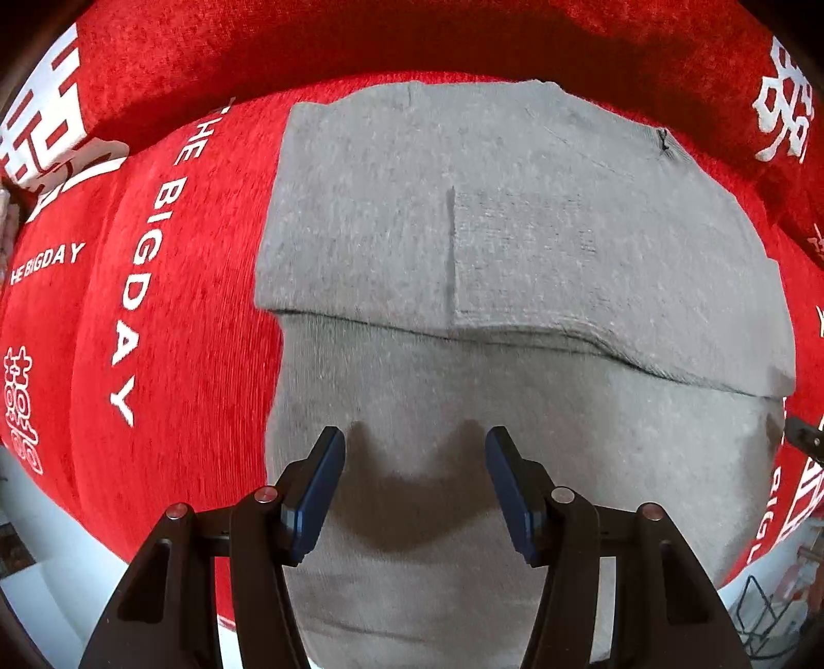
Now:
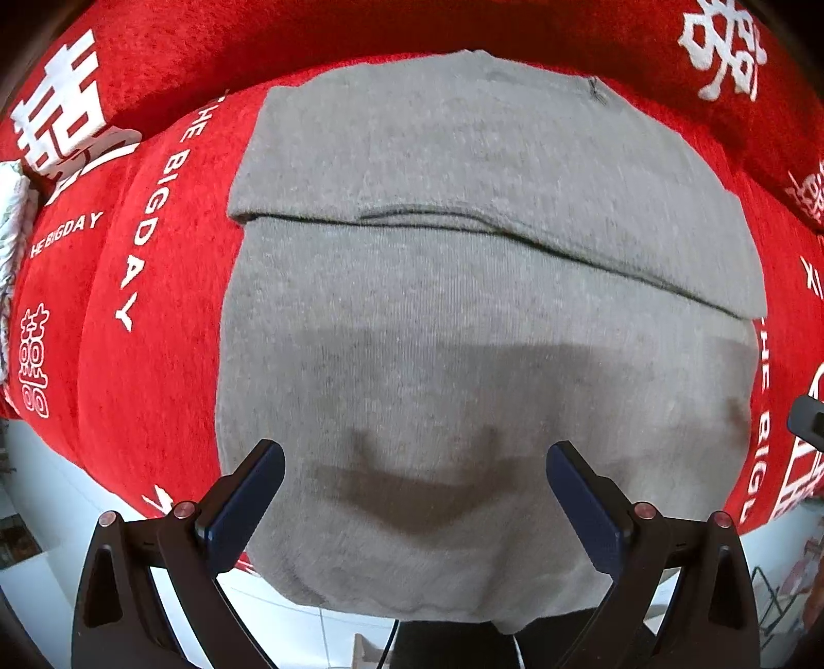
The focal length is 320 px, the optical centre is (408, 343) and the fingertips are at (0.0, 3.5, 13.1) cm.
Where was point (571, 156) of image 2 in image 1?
[667, 248]
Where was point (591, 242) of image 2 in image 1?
[689, 365]
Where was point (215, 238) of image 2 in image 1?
[234, 323]
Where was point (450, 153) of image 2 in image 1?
[558, 242]
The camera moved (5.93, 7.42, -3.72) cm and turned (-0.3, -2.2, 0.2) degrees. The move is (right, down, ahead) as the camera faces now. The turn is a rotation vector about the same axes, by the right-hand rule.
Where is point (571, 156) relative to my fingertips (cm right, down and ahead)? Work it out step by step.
Match in image 1: (667, 248)
Lens distortion: too large to triangulate
Depth: about 18.8 cm
Right of the camera: about 12.3 cm
Down from the camera: about -14.2 cm
From the fingertips = (right, down, depth) - fingertips = (12.3, -14.2, 18.8) - (0.0, 3.5, 13.1) = (12.3, -17.7, 5.7) cm
Between the fingers? no
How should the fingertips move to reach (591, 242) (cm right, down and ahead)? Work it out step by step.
Match in image 1: (689, 365)
Lens distortion: too large to triangulate
Depth: about 17.0 cm
Right of the camera: about 11.5 cm
Down from the camera: about -6.4 cm
From the fingertips = (right, down, depth) - fingertips = (11.5, -6.4, 17.0) - (0.0, 3.5, 13.1) = (11.5, -9.9, 3.9) cm
Between the fingers? no
